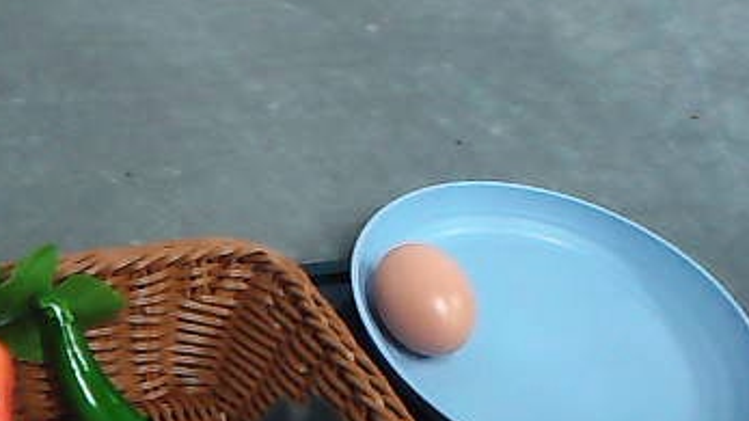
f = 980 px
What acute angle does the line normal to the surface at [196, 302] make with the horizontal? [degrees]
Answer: 23
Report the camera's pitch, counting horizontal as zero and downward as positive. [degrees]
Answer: 33
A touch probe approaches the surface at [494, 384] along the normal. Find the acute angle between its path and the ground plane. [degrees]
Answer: 88
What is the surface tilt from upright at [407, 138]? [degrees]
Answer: 90
